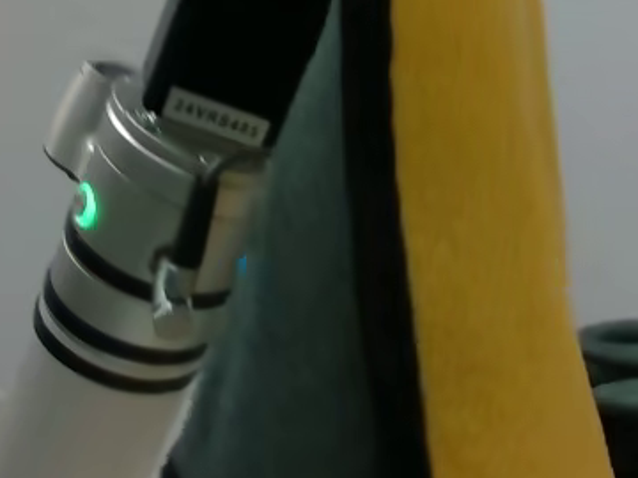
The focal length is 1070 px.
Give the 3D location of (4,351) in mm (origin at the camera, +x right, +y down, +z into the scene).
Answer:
(-216, 78, 746)

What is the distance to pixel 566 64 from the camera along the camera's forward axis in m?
0.830

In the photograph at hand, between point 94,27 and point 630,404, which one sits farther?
point 94,27

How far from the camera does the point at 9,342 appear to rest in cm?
74.7

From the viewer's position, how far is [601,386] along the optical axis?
24.50 inches

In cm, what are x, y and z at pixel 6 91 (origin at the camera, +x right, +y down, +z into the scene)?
(-21.6, -10.2, 75.5)

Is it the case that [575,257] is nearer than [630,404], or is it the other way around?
[630,404]

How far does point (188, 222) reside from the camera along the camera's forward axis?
310 mm

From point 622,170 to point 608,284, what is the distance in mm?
89

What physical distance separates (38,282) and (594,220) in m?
0.419

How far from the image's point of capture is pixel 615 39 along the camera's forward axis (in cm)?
83.7

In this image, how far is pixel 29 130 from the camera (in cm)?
75.8

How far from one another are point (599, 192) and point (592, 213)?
18 millimetres

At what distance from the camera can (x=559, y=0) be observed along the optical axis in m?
0.831

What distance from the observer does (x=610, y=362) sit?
63.5cm

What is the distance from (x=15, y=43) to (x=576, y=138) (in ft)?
1.382

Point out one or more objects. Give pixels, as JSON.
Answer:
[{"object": "towel", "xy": [474, 277]}]
